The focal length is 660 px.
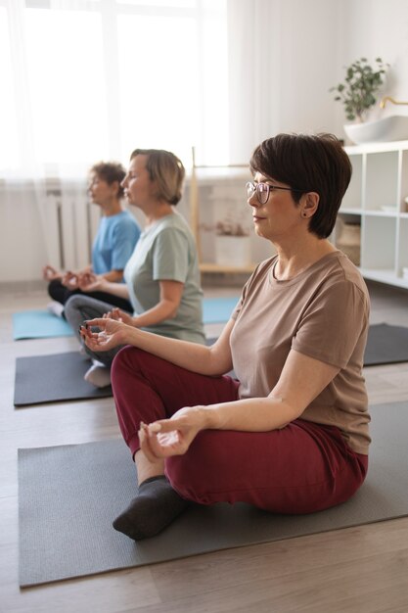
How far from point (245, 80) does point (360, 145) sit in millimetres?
1080

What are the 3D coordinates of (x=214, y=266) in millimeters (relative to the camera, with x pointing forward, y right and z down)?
(4996, 82, -302)

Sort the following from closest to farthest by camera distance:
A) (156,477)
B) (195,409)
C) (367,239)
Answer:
1. (195,409)
2. (156,477)
3. (367,239)

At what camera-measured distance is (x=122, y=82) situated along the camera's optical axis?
4785 millimetres

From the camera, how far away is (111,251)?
3.31 meters

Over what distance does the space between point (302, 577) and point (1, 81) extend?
13.7ft

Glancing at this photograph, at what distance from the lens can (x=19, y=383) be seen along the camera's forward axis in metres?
2.75

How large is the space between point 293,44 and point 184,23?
0.89m

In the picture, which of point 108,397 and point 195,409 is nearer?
point 195,409

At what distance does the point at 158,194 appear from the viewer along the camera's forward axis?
2.49 m

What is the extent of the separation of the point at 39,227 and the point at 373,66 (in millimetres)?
2729

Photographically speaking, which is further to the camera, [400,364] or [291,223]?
[400,364]

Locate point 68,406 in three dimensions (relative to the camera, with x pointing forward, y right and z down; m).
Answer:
(2.46, -0.51, 0.38)

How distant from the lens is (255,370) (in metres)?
1.57

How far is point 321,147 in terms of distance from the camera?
4.65 ft

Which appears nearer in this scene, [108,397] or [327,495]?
[327,495]

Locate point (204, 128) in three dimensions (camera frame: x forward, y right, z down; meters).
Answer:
(4.98, 0.01, -1.35)

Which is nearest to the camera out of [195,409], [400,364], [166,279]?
[195,409]

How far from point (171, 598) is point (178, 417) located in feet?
1.18

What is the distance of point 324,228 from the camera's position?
59.9 inches

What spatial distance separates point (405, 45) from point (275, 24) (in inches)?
41.4

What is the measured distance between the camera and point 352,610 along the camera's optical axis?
125 cm

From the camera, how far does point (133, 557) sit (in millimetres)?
1428
